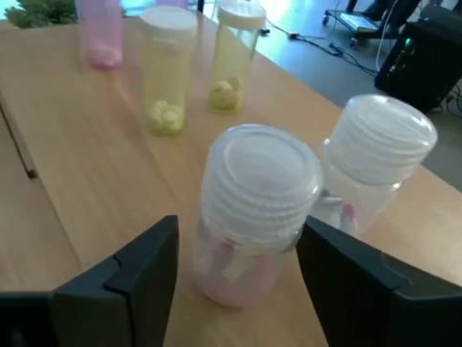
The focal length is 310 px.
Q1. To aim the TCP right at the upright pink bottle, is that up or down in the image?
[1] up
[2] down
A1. [1] up

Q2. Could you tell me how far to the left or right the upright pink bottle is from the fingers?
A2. right: 0.002 meters

